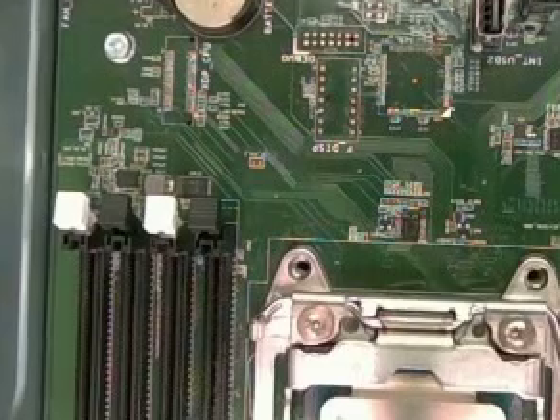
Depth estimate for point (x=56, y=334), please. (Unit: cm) 19.2 centimetres
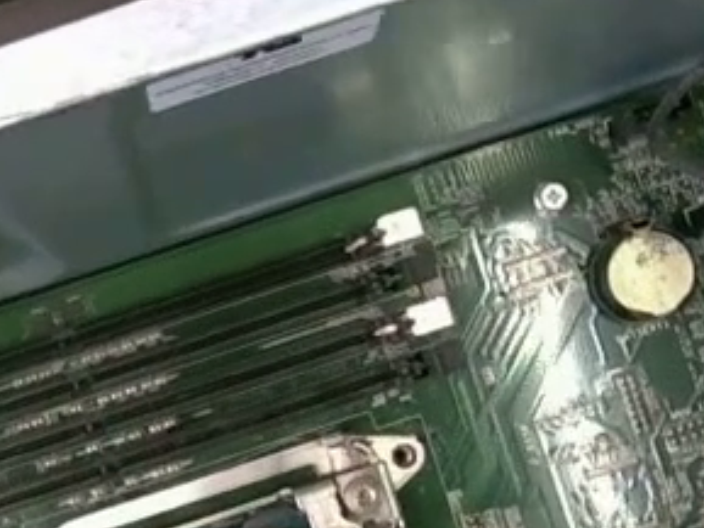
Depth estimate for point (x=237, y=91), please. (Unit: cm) 13.1 centimetres
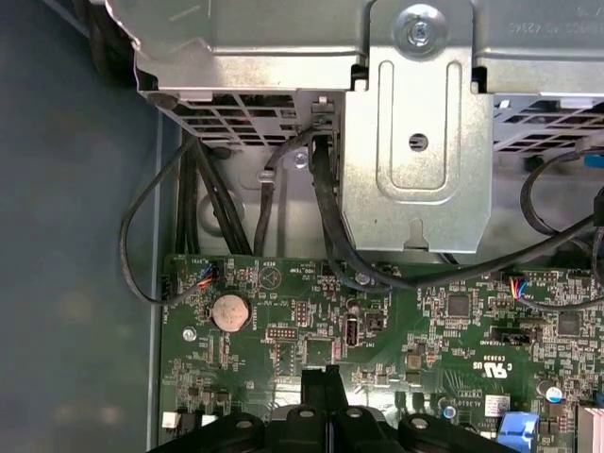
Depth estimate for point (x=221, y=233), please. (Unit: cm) 22.4 centimetres
